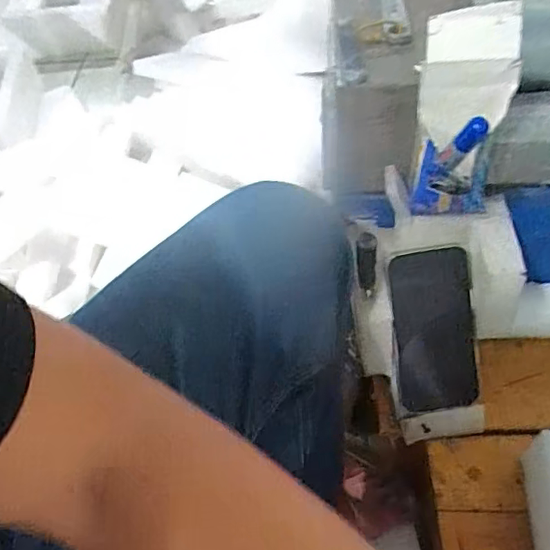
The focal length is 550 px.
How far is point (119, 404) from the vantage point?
232mm

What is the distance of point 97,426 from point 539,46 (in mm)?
494

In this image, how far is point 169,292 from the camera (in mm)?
421

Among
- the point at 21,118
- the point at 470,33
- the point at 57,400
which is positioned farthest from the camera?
the point at 21,118

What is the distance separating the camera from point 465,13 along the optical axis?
16.43 inches

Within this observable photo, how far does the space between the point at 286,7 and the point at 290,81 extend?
0.161 meters

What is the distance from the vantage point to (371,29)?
48.4 cm

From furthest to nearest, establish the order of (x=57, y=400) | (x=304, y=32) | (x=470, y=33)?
(x=304, y=32) > (x=470, y=33) > (x=57, y=400)

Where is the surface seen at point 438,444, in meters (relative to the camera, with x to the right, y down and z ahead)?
(0.167, 0.173, 0.557)

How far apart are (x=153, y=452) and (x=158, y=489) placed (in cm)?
1.5

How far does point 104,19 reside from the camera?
1.875m

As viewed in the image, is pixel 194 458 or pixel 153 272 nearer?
pixel 194 458

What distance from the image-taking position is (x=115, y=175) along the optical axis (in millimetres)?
1200

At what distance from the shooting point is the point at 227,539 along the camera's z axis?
8.63 inches

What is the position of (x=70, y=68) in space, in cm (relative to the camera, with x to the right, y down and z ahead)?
(-65.6, -65.9, 181.0)

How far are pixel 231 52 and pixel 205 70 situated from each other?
8.0 centimetres

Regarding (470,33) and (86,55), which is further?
(86,55)

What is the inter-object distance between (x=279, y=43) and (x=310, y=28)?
0.334 ft

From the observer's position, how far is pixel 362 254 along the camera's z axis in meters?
0.458

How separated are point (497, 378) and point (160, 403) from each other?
46.7cm

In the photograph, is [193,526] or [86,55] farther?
[86,55]

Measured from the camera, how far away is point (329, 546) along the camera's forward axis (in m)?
0.228

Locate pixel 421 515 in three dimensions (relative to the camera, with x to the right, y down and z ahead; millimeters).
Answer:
(206, 338, 762)
